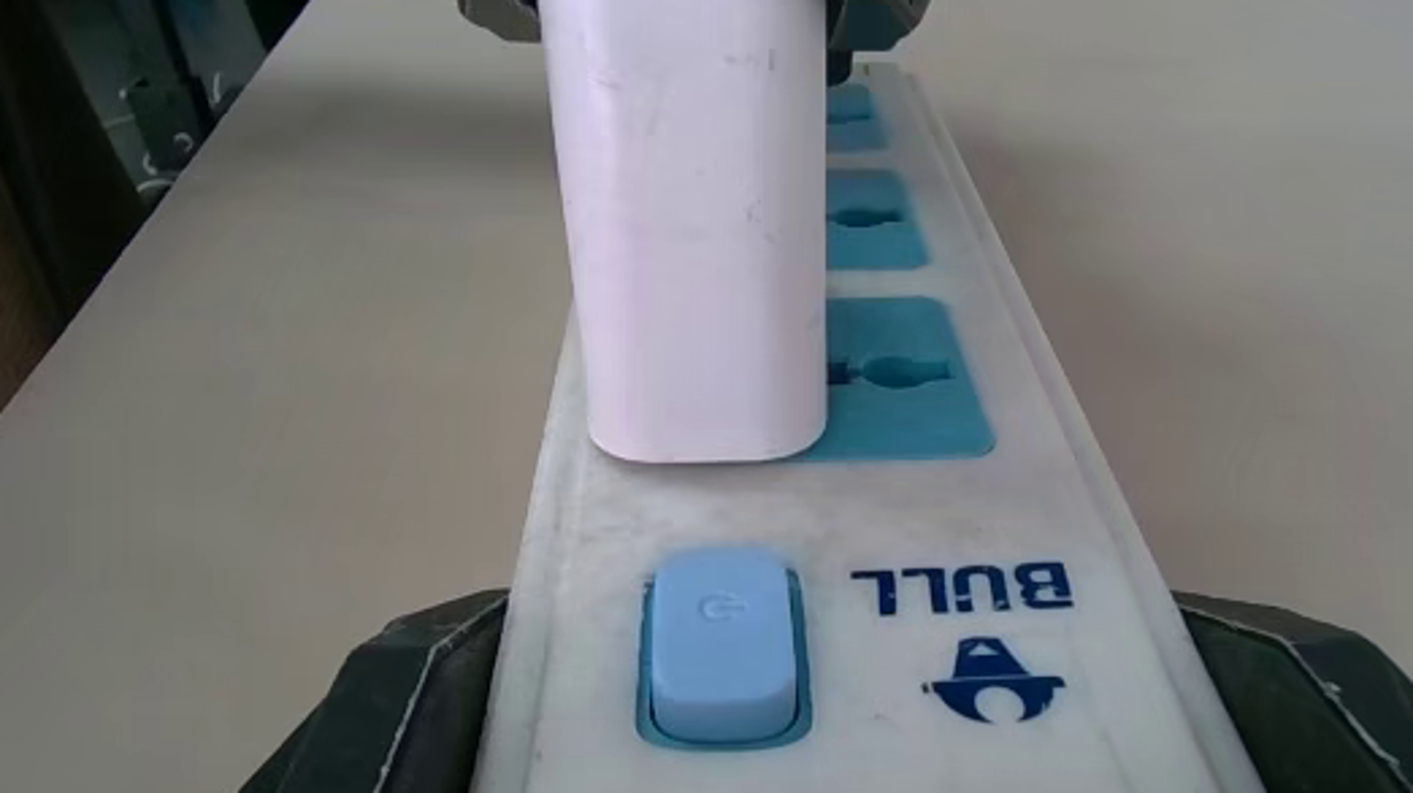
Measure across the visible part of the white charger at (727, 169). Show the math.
Physical size ≈ 2.2 cm
Opposite edges: (558, 169), (824, 169)
Apparent size = 824 - 558 = 266 px
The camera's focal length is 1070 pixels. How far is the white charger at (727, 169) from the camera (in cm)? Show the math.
Distance from the camera = focal length × physical size / apparent size = 1070 × 2.2 / 266 = 8.8 cm
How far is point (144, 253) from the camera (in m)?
0.24
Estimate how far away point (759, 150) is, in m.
0.09
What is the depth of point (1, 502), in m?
0.17
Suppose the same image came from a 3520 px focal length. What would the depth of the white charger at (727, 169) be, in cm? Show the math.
Distance from the camera = focal length × physical size / apparent size = 3520 × 2.2 / 266 = 29.1 cm
